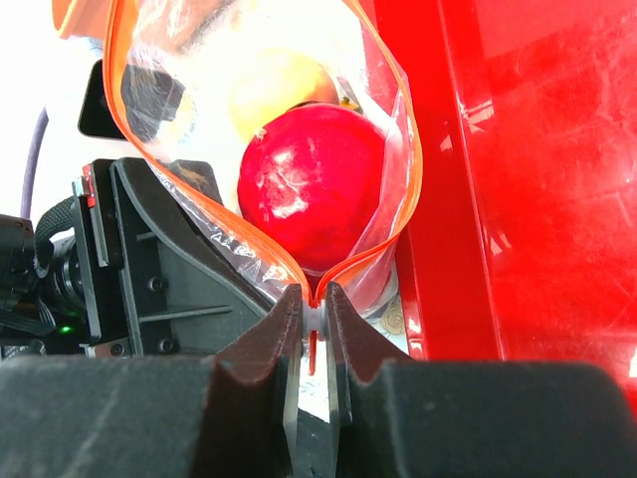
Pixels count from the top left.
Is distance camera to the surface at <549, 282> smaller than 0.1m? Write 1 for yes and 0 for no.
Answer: 0
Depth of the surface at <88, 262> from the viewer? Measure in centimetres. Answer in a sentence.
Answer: The surface at <88, 262> is at a depth of 18cm.
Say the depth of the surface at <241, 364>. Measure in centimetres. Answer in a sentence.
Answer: The surface at <241, 364> is at a depth of 8cm.
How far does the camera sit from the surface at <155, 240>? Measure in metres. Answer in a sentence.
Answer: From the viewpoint of this photo, the surface at <155, 240> is 0.19m away.
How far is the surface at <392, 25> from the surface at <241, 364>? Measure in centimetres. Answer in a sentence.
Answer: distance from the surface at <392, 25> to the surface at <241, 364> is roughly 25cm
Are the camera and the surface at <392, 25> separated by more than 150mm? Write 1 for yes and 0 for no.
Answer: 1
